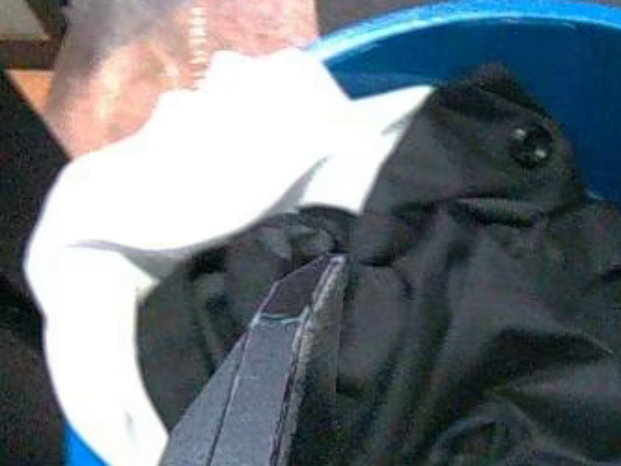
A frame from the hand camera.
foreground pick, the spot at (239, 224) vs the spot at (118, 32): The spot at (239, 224).
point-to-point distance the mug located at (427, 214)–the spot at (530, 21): Not in the image.
can see the black clothes: Y.
the spot at (457, 153) depth from viewpoint: 33.8 cm.
